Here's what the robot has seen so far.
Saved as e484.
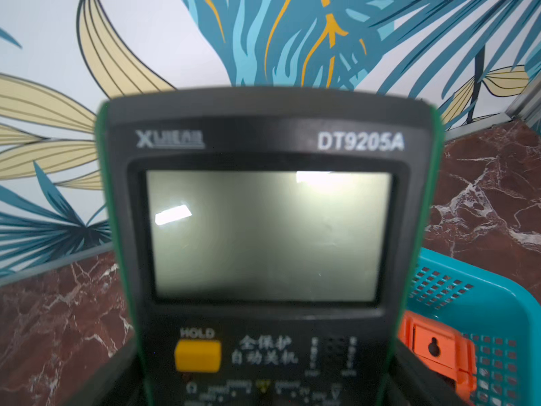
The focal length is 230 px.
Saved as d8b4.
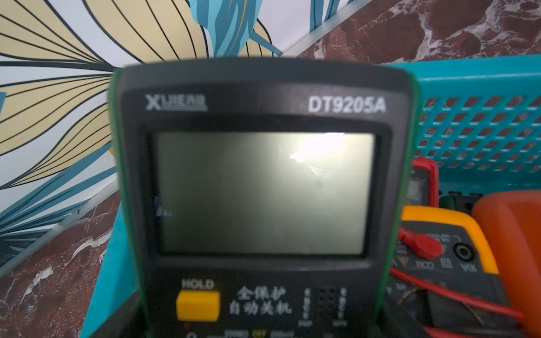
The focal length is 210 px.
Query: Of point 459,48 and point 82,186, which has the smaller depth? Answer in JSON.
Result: {"result": "point 459,48"}
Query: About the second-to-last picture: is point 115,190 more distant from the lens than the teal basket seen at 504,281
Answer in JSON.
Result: {"result": false}
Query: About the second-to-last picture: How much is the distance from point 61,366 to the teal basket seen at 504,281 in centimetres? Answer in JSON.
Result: {"result_cm": 63.2}
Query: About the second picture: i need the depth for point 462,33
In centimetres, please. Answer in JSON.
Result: {"result_cm": 25.1}
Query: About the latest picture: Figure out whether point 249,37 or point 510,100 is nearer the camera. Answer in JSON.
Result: {"result": "point 510,100"}
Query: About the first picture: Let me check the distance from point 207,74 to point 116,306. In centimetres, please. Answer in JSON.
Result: {"result_cm": 40.1}
